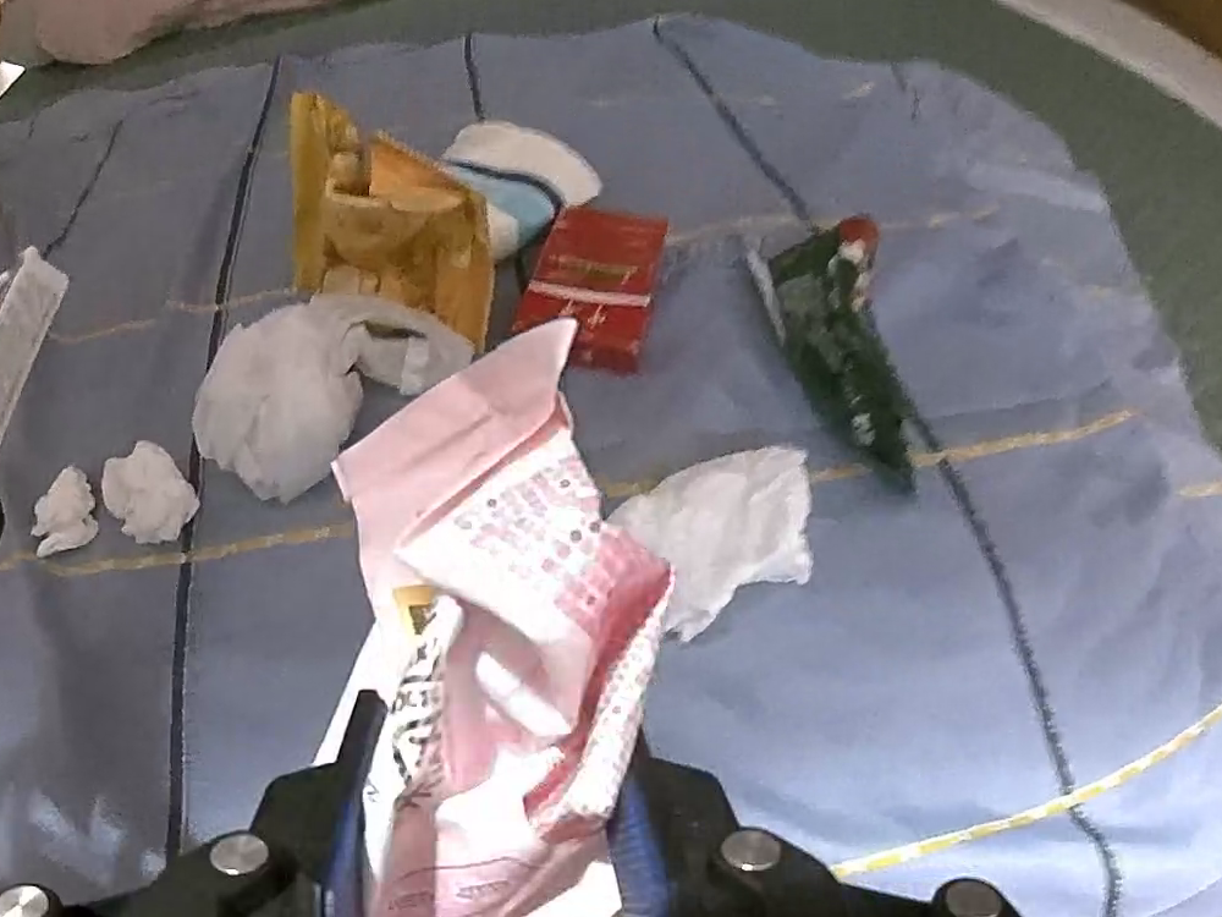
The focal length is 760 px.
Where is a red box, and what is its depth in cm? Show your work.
Pixel: (594, 275)
Opposite edges: (532, 273), (650, 298)
Apparent size = sqrt((650 - 532)^2 + (298 - 273)^2) = 121 px
True size ≈ 5.5 cm
Depth = focal length * true size / apparent size = 760 * 5.5 / 121 = 34.5 cm
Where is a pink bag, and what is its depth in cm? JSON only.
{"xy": [533, 739], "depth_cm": 10.4}
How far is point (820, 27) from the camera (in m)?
0.530
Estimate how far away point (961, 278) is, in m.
0.337
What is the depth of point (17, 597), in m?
0.294
